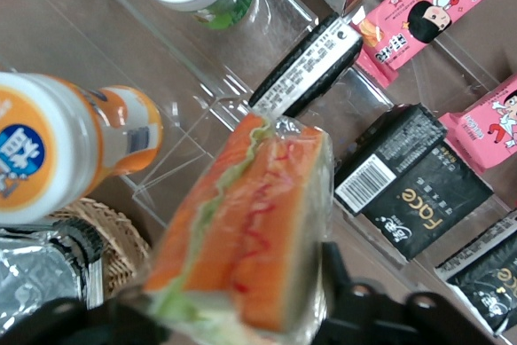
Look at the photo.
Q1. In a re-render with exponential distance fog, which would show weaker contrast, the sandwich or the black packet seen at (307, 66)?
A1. the black packet

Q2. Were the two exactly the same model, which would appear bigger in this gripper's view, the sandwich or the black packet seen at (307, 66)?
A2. the sandwich

